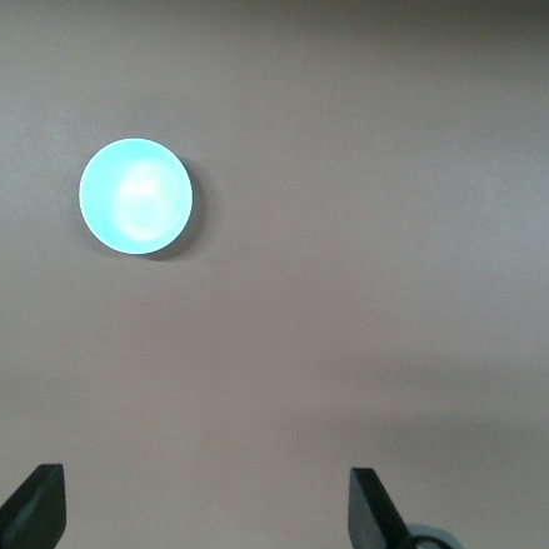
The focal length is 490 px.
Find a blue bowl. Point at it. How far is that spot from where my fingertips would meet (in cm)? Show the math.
Where the fingertips would meet: pixel (211, 478), depth ~ 16.4 cm
Blue bowl: pixel (136, 195), depth ~ 54.5 cm
Ahead = object depth - fingertip depth = 54.5 - 16.4 = 38.1 cm
Right of the fingertips ~ -10.9 cm
Down from the fingertips ~ -18.0 cm
Distance = sqrt(ahead**2 + right**2 + down**2) = sqrt(38.1**2 + (-10.9)**2 + (-18.0)**2) = 43.5 cm
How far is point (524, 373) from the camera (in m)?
0.567
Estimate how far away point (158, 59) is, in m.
0.534
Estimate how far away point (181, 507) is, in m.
0.599
